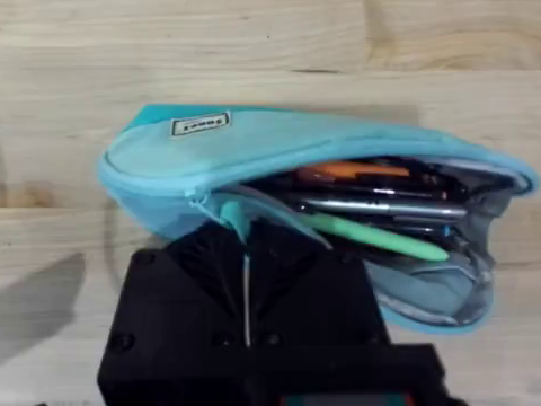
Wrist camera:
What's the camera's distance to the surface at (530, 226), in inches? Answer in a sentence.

Seen from the camera, the surface at (530, 226) lies at a depth of 11.8 inches.

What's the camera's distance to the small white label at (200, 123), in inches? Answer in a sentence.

Seen from the camera, the small white label at (200, 123) lies at a depth of 8.9 inches.

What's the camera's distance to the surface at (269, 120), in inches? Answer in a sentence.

Seen from the camera, the surface at (269, 120) lies at a depth of 8.6 inches.

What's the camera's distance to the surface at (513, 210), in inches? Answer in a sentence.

Seen from the camera, the surface at (513, 210) lies at a depth of 11.7 inches.

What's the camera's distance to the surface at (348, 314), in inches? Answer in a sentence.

Seen from the camera, the surface at (348, 314) lies at a depth of 4.9 inches.

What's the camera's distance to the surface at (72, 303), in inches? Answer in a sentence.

Seen from the camera, the surface at (72, 303) lies at a depth of 10.8 inches.

